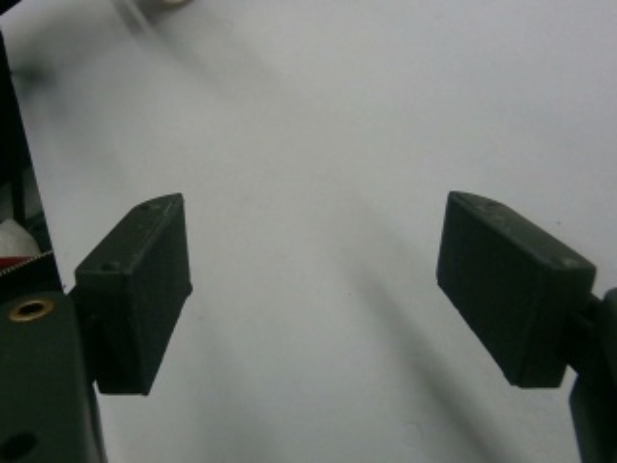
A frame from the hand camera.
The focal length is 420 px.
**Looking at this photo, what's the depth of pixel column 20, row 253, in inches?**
Roughly 9.8 in from the viewpoint.

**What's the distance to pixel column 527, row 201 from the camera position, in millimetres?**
160 mm or so.

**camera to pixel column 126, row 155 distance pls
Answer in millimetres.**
Depth: 246 mm.

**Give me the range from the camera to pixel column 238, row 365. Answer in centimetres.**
Roughly 15.7 cm from the viewpoint.

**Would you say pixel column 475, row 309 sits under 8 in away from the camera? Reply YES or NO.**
YES

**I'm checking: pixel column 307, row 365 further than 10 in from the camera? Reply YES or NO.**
NO

